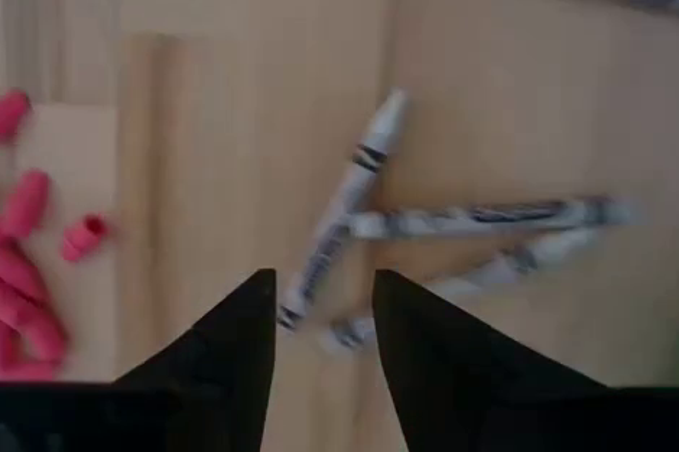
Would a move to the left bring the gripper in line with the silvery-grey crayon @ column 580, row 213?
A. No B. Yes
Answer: A
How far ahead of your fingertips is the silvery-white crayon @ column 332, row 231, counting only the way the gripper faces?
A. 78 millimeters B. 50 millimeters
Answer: B
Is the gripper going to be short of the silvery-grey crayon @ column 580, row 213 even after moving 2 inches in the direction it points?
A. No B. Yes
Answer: A
